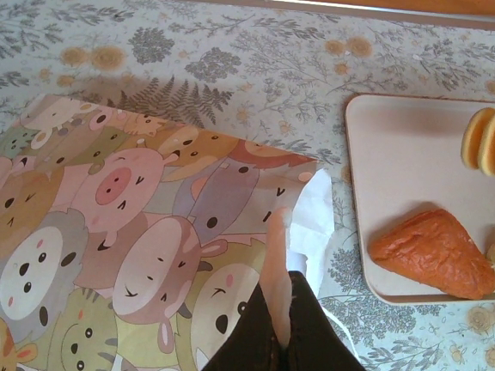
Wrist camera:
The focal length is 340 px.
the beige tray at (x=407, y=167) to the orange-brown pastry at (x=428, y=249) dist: 4.8 inches
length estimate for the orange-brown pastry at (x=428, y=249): 4.8 inches
